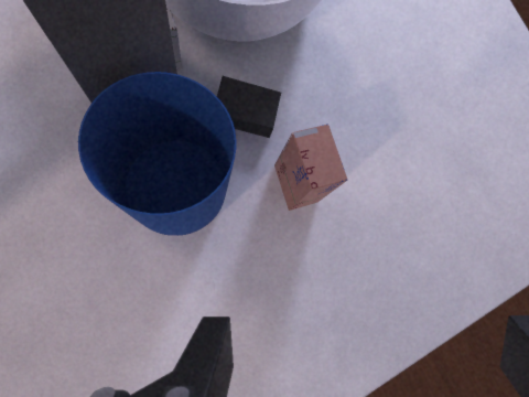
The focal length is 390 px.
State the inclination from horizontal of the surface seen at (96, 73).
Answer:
90 degrees.
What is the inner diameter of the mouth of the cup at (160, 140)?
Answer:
9 cm.
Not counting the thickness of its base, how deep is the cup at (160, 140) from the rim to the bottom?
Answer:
11 cm.
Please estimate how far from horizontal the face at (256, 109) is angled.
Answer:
0 degrees.
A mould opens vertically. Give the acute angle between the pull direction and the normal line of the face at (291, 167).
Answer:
90 degrees.
